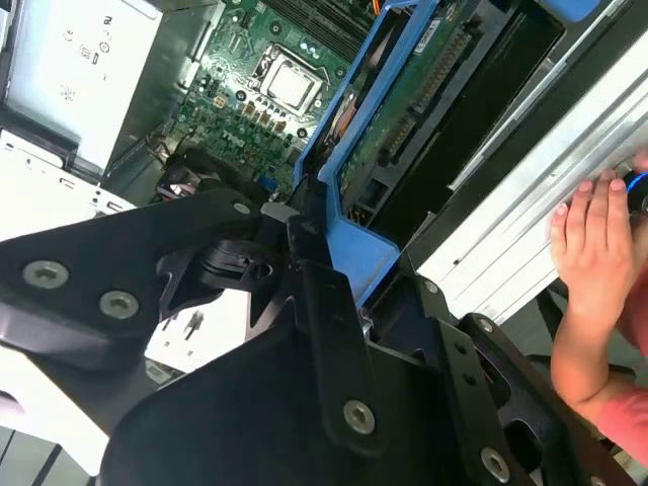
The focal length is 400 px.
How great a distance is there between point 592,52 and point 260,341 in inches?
19.41

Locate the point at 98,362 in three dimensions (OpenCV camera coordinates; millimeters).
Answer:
(-37, 21, 66)

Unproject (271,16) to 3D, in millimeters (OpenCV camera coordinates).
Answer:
(-49, -215, 384)

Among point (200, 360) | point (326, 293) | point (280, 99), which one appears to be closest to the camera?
point (326, 293)

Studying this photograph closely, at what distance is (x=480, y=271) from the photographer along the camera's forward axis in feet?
1.858

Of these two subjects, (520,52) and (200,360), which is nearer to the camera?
(520,52)

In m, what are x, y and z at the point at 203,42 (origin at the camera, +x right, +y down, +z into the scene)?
(-0.120, -0.198, 0.398)

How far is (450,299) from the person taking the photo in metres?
0.592

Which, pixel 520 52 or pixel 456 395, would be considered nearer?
pixel 456 395

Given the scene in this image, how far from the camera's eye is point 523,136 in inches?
18.21

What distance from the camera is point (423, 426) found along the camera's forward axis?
78 mm

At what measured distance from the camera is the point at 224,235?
0.102 metres

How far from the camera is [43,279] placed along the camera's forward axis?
66 mm

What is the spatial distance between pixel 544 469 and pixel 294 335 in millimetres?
64

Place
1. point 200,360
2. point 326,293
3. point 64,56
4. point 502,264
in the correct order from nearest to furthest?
point 326,293, point 64,56, point 502,264, point 200,360

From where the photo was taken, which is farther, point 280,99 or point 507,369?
point 280,99

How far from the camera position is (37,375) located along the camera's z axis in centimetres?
6.4

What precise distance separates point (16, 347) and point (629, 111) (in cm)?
56.7

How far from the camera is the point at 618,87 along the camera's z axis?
0.428 m

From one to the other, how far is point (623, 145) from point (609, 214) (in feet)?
0.265

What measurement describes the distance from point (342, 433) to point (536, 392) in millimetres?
65

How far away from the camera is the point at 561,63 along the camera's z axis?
0.418m
